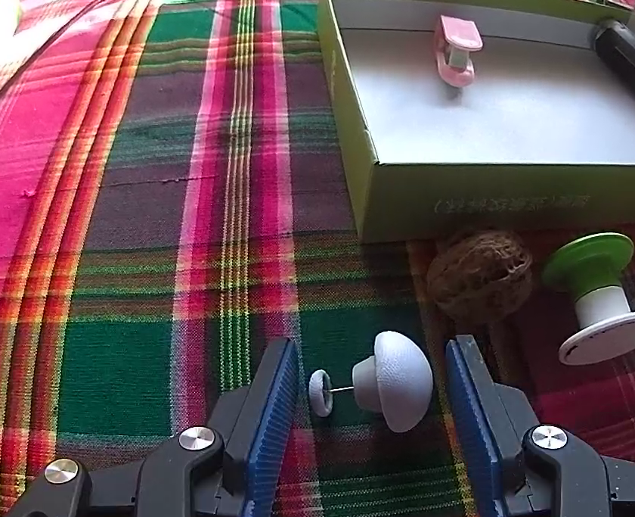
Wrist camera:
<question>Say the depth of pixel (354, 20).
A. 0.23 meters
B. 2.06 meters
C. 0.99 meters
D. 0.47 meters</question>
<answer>A</answer>
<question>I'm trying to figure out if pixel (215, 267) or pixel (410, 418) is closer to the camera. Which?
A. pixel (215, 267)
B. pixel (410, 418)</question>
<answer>B</answer>
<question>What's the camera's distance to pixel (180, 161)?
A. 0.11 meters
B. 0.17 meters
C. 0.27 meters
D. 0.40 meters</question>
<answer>B</answer>
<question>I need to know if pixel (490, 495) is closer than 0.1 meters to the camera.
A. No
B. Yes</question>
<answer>B</answer>
